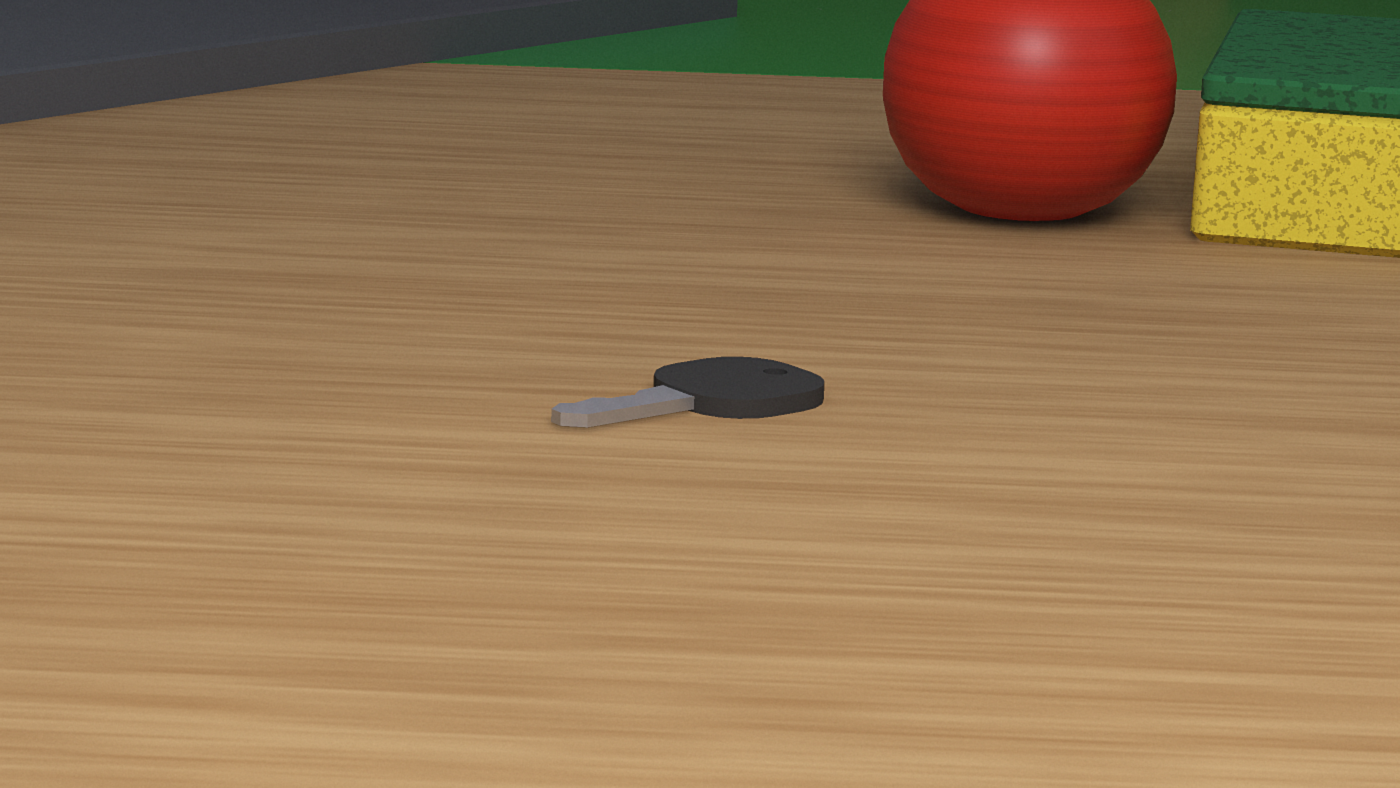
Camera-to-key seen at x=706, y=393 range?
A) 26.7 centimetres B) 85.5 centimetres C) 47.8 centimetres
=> C) 47.8 centimetres
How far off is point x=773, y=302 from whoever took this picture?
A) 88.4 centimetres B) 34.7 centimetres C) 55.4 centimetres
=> C) 55.4 centimetres
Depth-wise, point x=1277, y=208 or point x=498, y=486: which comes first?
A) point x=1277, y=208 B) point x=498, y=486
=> B) point x=498, y=486
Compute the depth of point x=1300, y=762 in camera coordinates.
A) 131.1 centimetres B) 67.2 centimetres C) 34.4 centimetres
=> C) 34.4 centimetres
